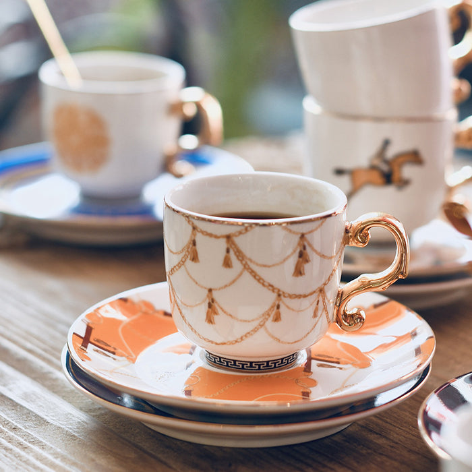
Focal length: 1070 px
Estimate the distance between the camera and the white cup with orange motif at 265,265. Use cm. Roughly is fine. -> Maybe 44 cm.
Between the cup with horse and rider design at 382,161 and the stacked saucer at 243,401, how far is it, in cm? Roughly is fine. -> roughly 21 cm
Give me the depth of the cup with horse and rider design at 382,161. Use cm. Roughly is fine. -> Depth: 58 cm.
I want to know how far the orange patterned saucer at 239,427 is from the camera. Use cm. Roughly is fine. -> About 41 cm.
Can you see whether point 131,170 or point 268,324 is farther from the camera? -> The farther one is point 131,170.
So how far away from us is point 170,331 in this picture, in cm? Roughly is fine. -> It's 50 cm away.
Distance between the orange patterned saucer at 239,427 and the white cup with orange motif at 265,265 please
Use cm. Roughly is fine. -> Close to 7 cm.
How far off is the stacked saucer at 243,401 from whoever took this picture, in cm? Roughly is fine. -> 41 cm from the camera.
